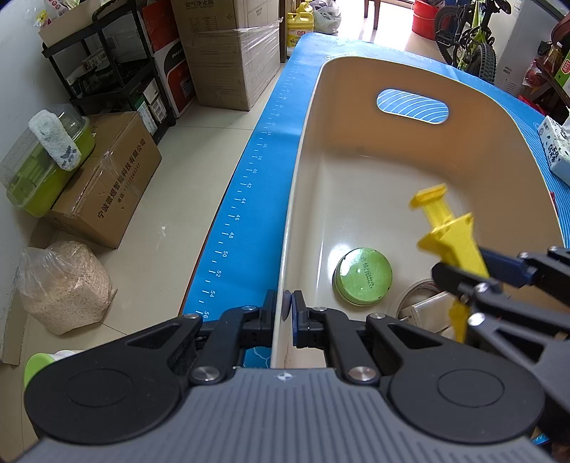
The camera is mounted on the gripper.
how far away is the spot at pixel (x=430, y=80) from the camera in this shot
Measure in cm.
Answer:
That's 19.7 centimeters.
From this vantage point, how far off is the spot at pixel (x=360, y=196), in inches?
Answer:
It's about 10.4 inches away.
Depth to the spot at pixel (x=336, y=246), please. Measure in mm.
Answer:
240 millimeters.
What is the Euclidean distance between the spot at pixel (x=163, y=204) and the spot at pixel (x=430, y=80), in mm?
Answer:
I get 816 millimeters.
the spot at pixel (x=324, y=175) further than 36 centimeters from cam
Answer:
no
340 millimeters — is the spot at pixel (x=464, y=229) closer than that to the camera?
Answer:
yes
